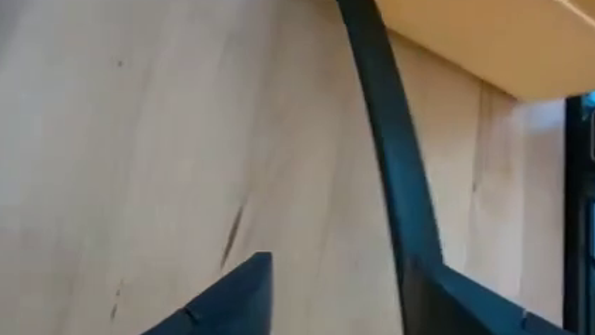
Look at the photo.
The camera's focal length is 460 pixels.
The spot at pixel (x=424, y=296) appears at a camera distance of 9 cm.
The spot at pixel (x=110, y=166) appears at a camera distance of 17 cm.
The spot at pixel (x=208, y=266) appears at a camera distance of 18 cm.
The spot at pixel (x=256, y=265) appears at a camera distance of 10 cm.
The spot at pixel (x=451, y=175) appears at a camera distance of 27 cm.
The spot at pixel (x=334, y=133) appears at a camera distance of 23 cm.
